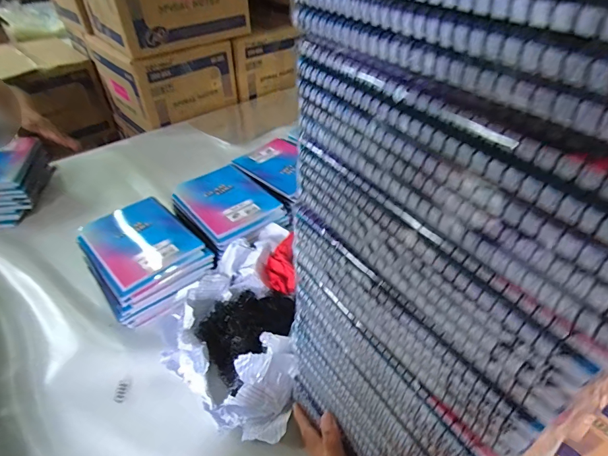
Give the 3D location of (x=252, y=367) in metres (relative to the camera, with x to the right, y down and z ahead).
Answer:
(-0.075, 0.201, 0.535)

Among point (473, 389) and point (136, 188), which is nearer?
point (473, 389)

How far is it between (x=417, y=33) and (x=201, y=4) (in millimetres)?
1195

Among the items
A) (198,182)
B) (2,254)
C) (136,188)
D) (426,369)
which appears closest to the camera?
(426,369)

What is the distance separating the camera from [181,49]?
1.138 meters

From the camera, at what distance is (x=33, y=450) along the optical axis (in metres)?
0.511

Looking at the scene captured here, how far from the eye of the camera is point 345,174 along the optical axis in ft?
0.694

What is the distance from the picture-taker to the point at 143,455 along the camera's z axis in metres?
0.503

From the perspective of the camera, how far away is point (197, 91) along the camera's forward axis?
1225 mm

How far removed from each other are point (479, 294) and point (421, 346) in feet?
0.227

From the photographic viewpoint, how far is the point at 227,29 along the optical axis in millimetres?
1210

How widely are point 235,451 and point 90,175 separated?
81.9 centimetres

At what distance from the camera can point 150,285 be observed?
60.3 centimetres

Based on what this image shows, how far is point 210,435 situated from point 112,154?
2.723 feet

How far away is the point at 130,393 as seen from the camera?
56.8 centimetres

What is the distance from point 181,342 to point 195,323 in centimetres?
3.7

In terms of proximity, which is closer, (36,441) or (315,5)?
(315,5)

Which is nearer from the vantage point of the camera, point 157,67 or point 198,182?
point 198,182

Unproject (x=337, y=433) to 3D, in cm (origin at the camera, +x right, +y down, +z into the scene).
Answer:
(3.6, 22.2, 39.8)

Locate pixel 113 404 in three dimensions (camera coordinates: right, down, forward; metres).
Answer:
(-0.284, 0.263, 0.554)

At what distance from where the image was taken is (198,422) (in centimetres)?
52.1

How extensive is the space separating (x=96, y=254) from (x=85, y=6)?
982mm

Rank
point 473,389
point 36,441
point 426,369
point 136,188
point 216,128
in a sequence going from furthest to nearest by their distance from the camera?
point 216,128, point 136,188, point 36,441, point 426,369, point 473,389
